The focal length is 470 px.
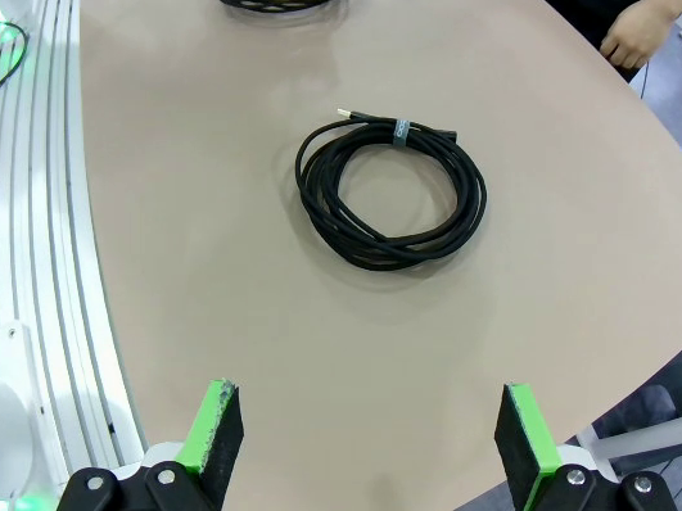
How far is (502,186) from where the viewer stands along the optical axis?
0.375 meters

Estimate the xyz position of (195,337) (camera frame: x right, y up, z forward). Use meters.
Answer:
(-0.098, -0.054, 0.298)

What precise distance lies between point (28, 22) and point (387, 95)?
770 millimetres

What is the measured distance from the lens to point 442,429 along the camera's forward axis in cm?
28.2

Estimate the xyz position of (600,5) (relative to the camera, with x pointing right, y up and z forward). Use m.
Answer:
(0.449, 0.440, 0.636)

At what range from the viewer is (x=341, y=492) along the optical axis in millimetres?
260

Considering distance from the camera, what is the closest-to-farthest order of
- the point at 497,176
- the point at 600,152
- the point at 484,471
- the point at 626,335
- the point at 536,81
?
1. the point at 484,471
2. the point at 626,335
3. the point at 497,176
4. the point at 600,152
5. the point at 536,81

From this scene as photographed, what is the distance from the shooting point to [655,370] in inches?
12.18

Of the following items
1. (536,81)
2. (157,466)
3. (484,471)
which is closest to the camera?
(157,466)

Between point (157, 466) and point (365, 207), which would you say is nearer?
point (157, 466)

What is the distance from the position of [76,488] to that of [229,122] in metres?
0.351

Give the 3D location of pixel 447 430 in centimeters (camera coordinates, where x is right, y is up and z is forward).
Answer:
(6.9, -11.4, 28.2)

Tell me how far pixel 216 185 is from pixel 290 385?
16.7cm

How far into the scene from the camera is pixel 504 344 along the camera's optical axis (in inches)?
12.25

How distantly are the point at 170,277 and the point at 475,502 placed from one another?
3.357ft

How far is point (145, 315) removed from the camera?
0.302m

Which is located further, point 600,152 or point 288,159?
point 600,152

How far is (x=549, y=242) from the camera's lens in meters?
0.353

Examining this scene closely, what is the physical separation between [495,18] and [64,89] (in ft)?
2.039

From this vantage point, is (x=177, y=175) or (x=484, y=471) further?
(x=177, y=175)

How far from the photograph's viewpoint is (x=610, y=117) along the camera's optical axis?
435 mm

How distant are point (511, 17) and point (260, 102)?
347mm

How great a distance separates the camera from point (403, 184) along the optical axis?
367 millimetres
